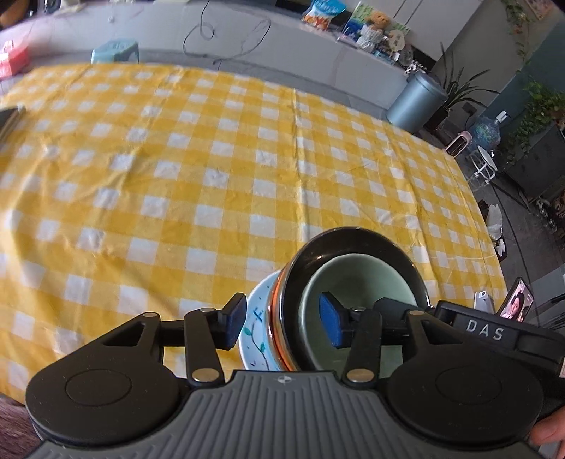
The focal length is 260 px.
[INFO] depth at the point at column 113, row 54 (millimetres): 767
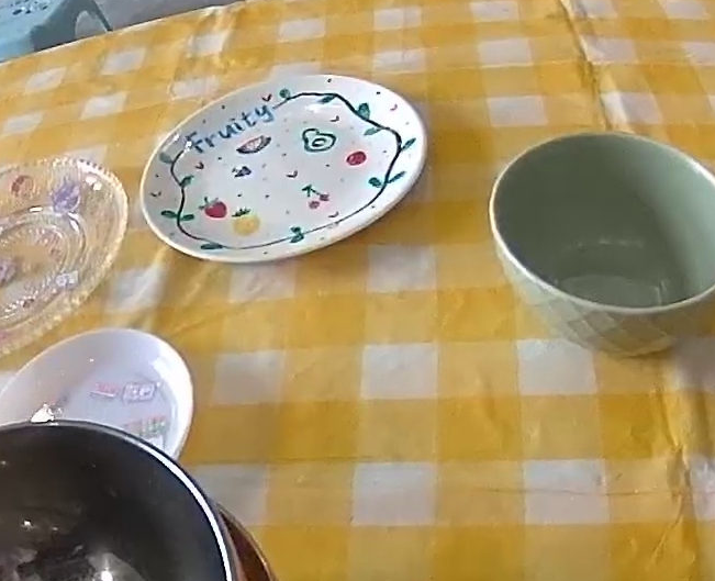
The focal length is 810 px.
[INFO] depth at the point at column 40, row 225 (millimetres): 430
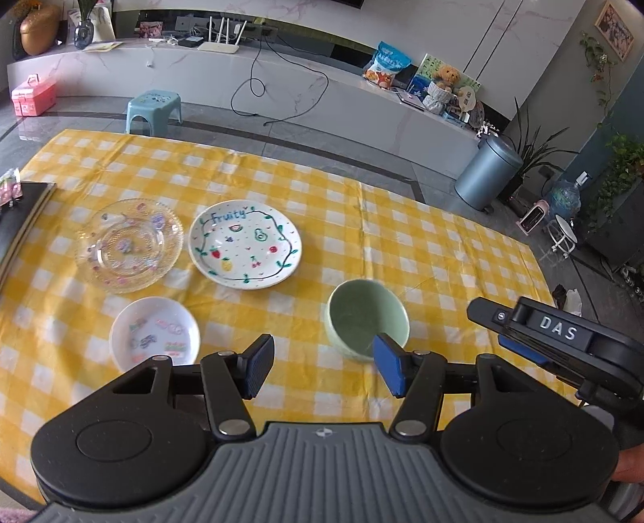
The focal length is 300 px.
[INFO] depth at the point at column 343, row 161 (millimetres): 1337
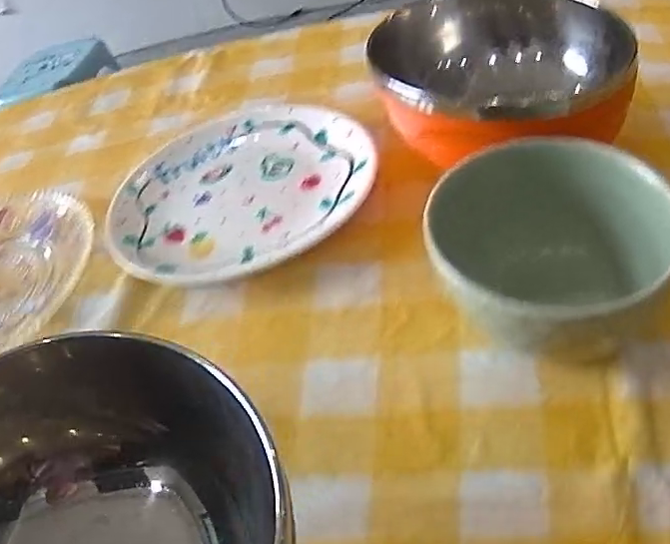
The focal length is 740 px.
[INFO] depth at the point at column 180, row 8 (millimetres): 1526
